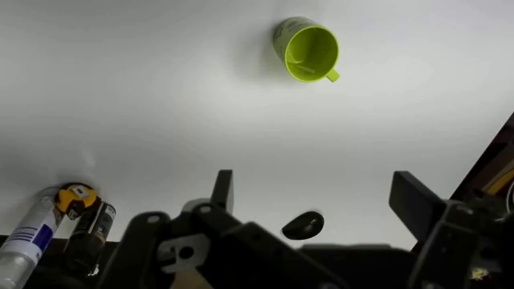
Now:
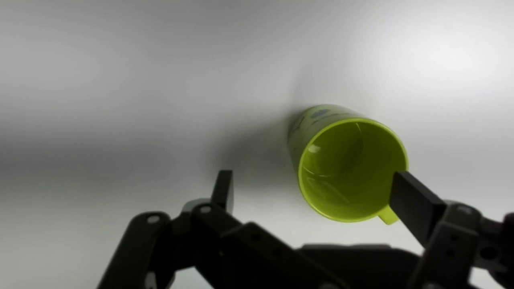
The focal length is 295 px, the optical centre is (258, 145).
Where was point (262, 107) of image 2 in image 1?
[256, 24]
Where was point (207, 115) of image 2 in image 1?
[223, 34]
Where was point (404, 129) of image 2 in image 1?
[341, 26]
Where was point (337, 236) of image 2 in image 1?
[308, 99]
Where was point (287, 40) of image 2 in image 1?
out of view
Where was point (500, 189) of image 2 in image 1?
[398, 55]
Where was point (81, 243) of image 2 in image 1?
[155, 128]
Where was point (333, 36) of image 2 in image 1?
out of view
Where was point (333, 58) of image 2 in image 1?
out of view
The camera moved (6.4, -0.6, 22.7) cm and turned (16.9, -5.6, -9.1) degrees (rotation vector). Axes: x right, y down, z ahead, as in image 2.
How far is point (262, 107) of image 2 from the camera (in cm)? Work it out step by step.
Match in image 1: (256, 24)
Lens distortion: small
Corrected for the turn = (256, 24) rotated by (-16.9, 5.6, 9.1) degrees = (295, 120)
Disparity in x = 295 − 262 = 33 px
Pixels from centre = 295 − 258 = 37 px
Depth = (focal length × move right − pixels from centre × move ahead) ÷ disparity = (295 × 6.4 − 37 × 22.7) ÷ 33 = (1888 − 839.9) ÷ 33 = 1048.1 ÷ 33 = 31.8 cm
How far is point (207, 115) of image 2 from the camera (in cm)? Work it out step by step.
Match in image 1: (223, 34)
Lens distortion: small
Corrected for the turn = (223, 34) rotated by (-16.9, 5.6, 9.1) degrees = (263, 124)
Disparity in x = 263 − 207 = 56 px
Pixels from centre = 263 − 258 = 5 px
Depth = (focal length × move right − pixels from centre × move ahead) ÷ disparity = (295 × 6.4 − 5 × 22.7) ÷ 56 = (1888 − 113.5) ÷ 56 = 1774.5 ÷ 56 = 31.7 cm
